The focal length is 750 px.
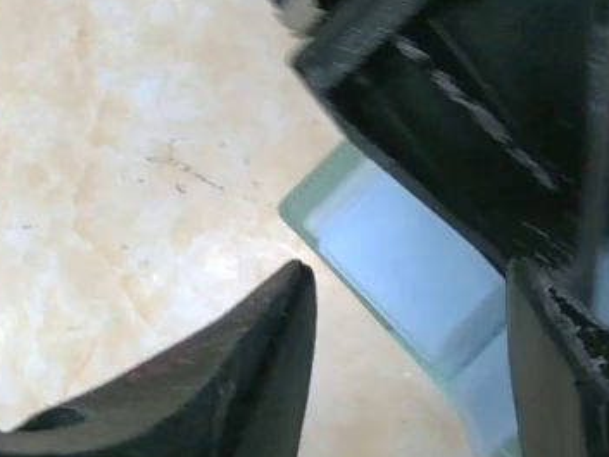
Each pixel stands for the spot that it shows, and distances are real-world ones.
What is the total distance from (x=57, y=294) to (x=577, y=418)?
241 mm

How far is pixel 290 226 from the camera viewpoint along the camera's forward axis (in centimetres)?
27.0

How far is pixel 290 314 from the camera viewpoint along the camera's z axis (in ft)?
0.410

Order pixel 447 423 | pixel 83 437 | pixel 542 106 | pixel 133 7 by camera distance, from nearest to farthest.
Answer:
1. pixel 83 437
2. pixel 542 106
3. pixel 447 423
4. pixel 133 7

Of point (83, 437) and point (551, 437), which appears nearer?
point (83, 437)

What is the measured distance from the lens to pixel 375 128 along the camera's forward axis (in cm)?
15.6

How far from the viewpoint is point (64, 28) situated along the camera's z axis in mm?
305

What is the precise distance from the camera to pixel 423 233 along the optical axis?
9.75 inches

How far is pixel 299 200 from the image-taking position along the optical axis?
0.883 ft

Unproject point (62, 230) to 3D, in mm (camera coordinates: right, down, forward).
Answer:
(-88, 0, 296)

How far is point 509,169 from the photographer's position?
15.6cm

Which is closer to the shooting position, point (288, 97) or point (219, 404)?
point (219, 404)

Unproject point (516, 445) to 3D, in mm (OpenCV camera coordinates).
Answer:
(69, 70, 238)

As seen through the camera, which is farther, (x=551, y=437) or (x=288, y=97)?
(x=288, y=97)

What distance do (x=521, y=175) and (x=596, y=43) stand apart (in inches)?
1.34

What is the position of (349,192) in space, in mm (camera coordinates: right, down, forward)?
(16, -13, 261)

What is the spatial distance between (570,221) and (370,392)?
0.122m

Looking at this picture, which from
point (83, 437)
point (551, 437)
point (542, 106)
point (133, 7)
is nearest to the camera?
point (83, 437)

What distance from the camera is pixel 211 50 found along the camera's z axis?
0.286 m

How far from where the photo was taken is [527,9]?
138mm

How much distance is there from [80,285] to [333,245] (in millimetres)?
98

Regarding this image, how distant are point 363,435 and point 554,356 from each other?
0.551ft

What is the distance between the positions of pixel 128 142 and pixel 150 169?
0.047 ft
